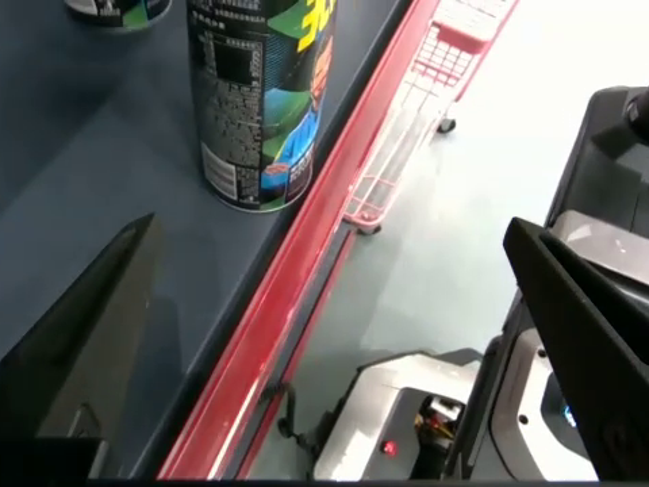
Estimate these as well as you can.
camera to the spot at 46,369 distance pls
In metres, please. 0.076 m
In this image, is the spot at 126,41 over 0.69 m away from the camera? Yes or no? no
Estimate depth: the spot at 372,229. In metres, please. 1.269 m
